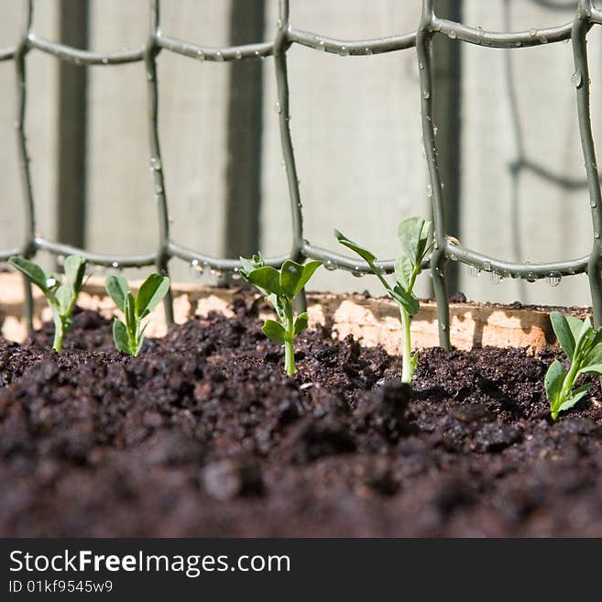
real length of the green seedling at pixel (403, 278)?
About 5.1 centimetres.
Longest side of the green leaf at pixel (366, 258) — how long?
About 2.7 centimetres.
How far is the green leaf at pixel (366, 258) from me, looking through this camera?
About 43.8 centimetres.
